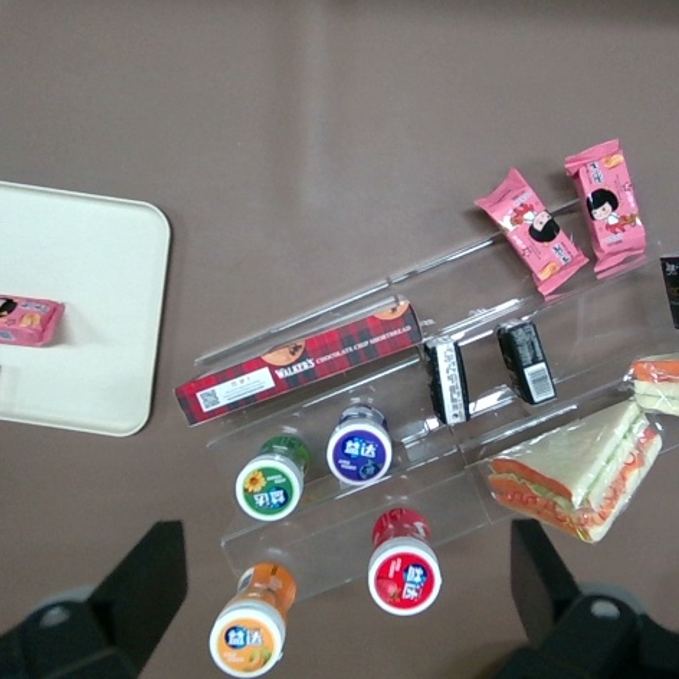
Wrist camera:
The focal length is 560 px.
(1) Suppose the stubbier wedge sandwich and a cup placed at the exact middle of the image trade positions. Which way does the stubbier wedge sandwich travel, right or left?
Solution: left
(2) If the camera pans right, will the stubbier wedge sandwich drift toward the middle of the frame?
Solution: yes
